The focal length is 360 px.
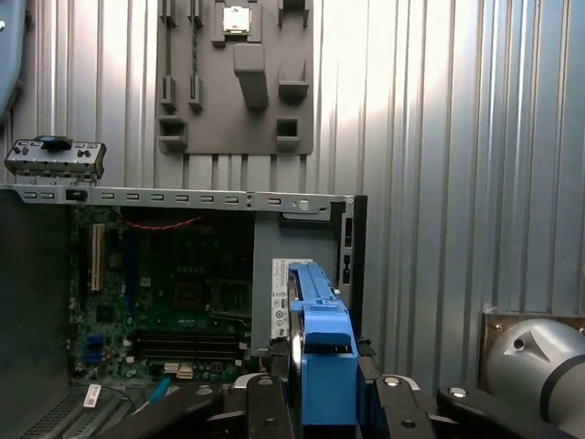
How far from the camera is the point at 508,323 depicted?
496 millimetres

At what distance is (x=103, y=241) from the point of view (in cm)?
46.5

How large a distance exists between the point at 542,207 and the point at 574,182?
5.8 cm

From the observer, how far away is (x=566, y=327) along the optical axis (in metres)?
0.48

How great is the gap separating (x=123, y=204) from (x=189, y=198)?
58 mm

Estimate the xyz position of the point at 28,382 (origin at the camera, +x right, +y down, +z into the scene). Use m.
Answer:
(-0.288, 0.173, 0.390)

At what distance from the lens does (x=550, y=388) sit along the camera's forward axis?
0.41 meters

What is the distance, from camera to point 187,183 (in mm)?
493

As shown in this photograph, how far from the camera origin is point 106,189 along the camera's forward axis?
1.038 feet

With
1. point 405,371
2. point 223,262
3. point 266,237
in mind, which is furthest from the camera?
point 405,371

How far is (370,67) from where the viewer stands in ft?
1.62

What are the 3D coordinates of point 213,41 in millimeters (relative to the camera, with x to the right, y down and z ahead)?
(-103, -238, 470)

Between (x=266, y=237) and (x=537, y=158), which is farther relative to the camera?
(x=537, y=158)

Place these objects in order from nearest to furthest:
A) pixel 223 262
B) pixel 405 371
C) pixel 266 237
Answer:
pixel 266 237
pixel 223 262
pixel 405 371

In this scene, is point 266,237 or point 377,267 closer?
point 266,237

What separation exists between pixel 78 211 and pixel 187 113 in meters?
0.19

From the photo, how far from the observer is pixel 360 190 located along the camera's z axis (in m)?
0.50

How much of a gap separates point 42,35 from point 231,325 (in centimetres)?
46.2

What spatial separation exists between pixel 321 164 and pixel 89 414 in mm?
421

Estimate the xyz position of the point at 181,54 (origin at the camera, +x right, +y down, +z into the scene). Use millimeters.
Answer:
(-147, -224, 475)

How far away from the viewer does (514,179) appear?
501 mm

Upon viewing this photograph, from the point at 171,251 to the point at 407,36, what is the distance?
1.421 feet

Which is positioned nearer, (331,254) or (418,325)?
(331,254)
